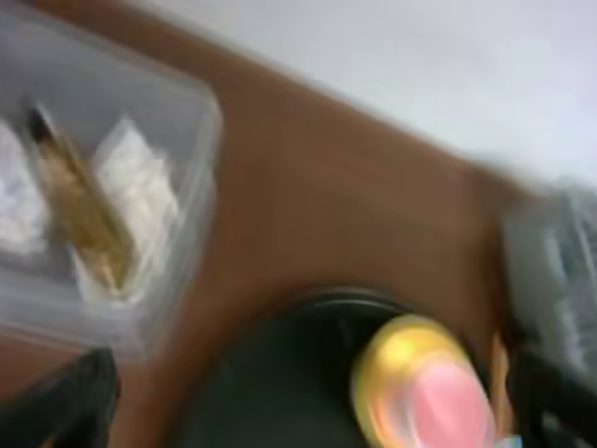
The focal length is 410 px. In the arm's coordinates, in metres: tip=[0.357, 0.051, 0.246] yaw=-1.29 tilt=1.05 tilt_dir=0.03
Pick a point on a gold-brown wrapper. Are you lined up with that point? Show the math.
Gold-brown wrapper: pixel (85, 218)
Where the gripper would land if lowered straight down: (179, 435)
Gap right in the picture ≈ -0.101 m
Gap up in the picture ≈ 0.148 m
Picture right, in the arm's axes = (cos(yaw), sin(yaw)) = (cos(-1.29), sin(-1.29)) = (0.277, -0.961)
Picture up, in the arm's axes = (-sin(yaw), cos(yaw)) = (0.961, 0.277)
Move = gap right * picture right + gap up * picture up = -0.101 * (0.277, -0.961) + 0.148 * (0.961, 0.277) = (0.114, 0.138) m
Goal = tip + move = (0.357, 0.051) + (0.114, 0.138) = (0.471, 0.189) m
Length of the move = sqrt(0.114^2 + 0.138^2) = 0.179 m
Lined up (within 0.02 m)? 0.179 >= 0.02, so no
